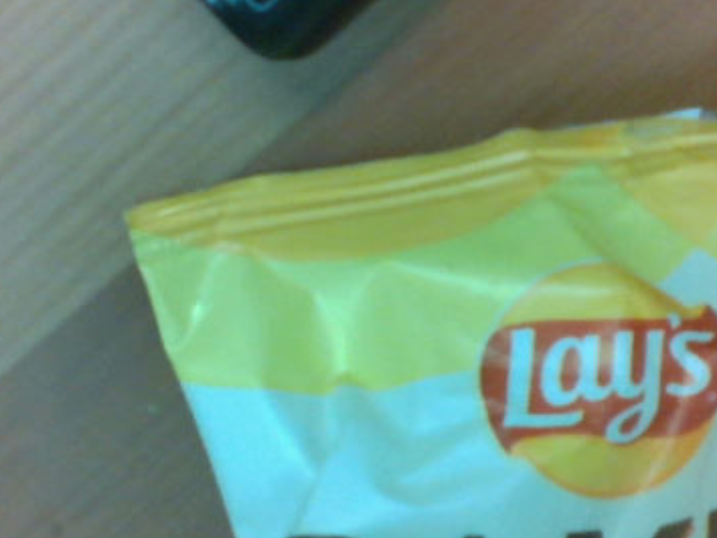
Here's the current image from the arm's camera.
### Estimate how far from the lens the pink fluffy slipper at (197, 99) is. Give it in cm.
not in frame

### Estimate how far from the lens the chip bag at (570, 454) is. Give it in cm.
12.3

